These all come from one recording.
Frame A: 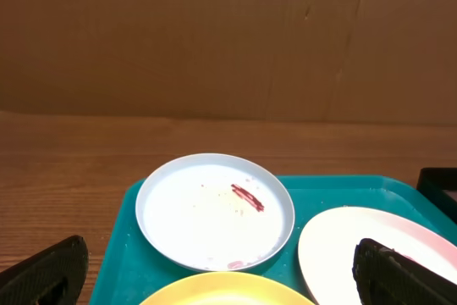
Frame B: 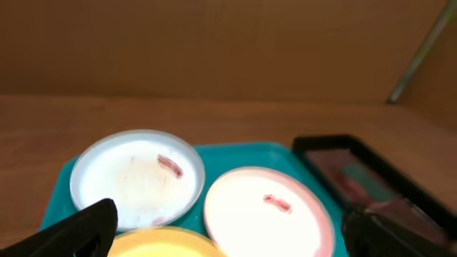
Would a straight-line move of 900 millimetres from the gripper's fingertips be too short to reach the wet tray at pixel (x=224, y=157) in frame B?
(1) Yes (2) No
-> (2) No
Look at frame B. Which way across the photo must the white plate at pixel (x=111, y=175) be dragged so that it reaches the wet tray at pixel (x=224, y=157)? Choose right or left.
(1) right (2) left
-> (1) right
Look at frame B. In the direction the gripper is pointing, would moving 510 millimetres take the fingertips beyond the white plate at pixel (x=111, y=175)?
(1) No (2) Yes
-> (2) Yes
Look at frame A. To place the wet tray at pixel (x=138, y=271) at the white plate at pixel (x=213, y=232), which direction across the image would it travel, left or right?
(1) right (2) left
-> (1) right
